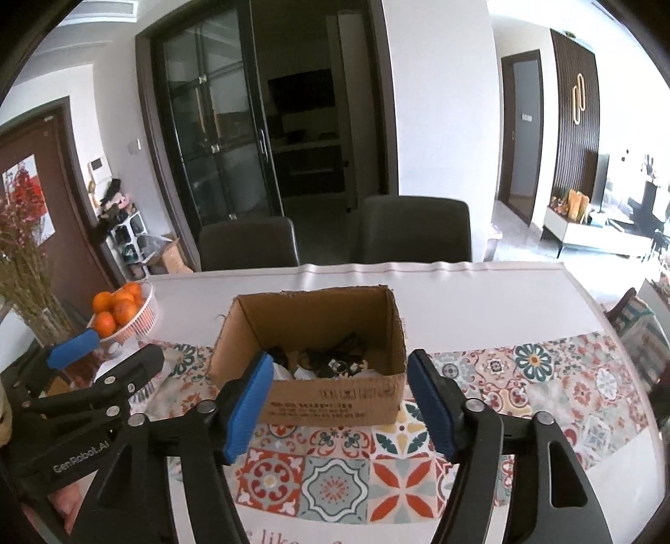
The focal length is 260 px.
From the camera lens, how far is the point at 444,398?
87 millimetres

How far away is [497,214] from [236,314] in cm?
324.6

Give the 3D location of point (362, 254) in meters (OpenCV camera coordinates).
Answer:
(0.079, -0.114, 0.863)

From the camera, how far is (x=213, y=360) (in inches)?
11.30

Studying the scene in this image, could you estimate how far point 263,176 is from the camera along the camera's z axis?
144.4cm

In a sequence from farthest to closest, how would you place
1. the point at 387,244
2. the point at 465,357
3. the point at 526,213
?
the point at 526,213, the point at 387,244, the point at 465,357

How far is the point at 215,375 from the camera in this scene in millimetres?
275

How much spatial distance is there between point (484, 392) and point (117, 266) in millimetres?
2400

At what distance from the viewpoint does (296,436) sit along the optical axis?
0.34 metres

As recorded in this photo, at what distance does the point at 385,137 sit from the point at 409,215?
2.354 ft

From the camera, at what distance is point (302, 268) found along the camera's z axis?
2.319 feet

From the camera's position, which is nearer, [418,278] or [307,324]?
[307,324]

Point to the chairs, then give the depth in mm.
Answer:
[247, 243], 757 mm

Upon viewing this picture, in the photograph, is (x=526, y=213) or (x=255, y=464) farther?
(x=526, y=213)

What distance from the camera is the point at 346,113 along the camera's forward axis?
1317 millimetres

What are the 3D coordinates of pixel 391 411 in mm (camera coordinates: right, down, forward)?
(69, 162, 306)

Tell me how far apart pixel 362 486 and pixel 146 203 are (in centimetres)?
211.7

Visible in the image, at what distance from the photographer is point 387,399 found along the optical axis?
28.2cm
